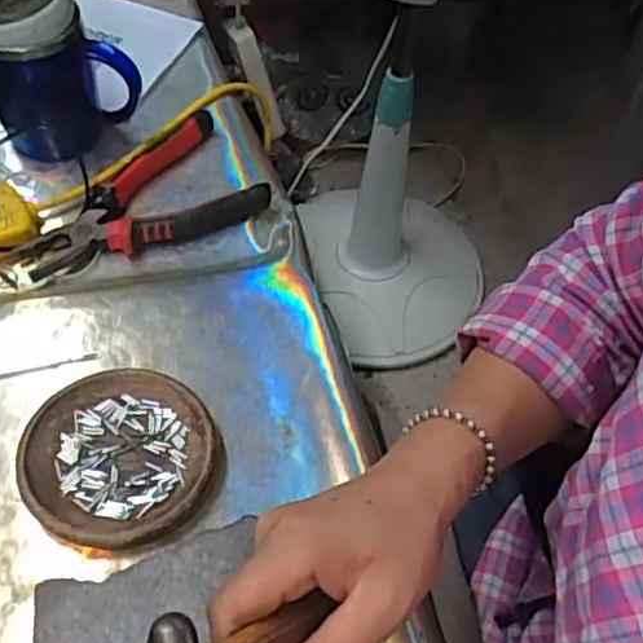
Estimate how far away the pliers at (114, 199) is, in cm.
59.4
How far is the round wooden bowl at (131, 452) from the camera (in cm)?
45.1
